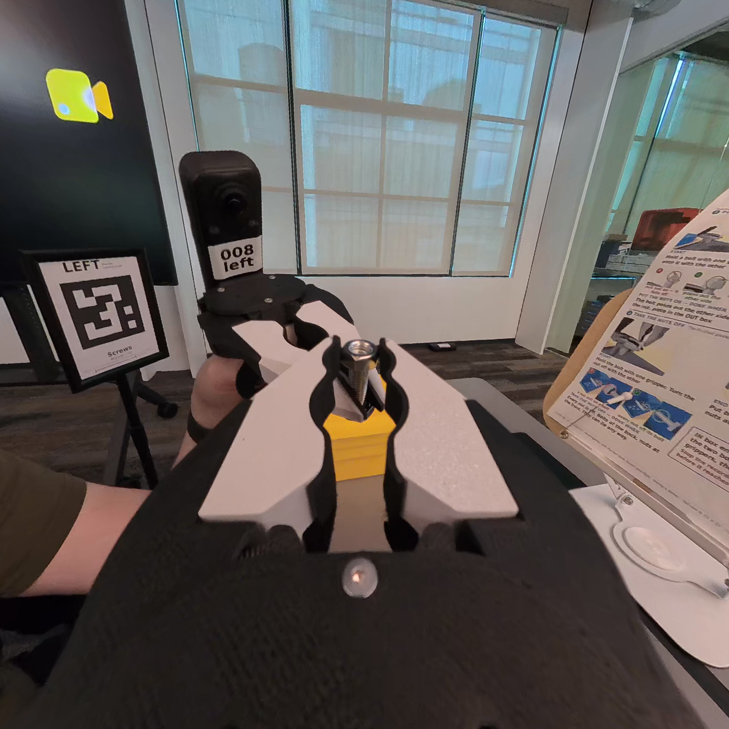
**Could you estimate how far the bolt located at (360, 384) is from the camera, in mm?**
148 millimetres

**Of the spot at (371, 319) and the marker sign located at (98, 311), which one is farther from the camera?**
the spot at (371, 319)

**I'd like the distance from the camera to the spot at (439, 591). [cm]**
4.8 centimetres

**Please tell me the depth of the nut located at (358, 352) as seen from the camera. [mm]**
142 millimetres

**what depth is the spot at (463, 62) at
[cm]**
255.0 centimetres

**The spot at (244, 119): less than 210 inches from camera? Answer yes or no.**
yes

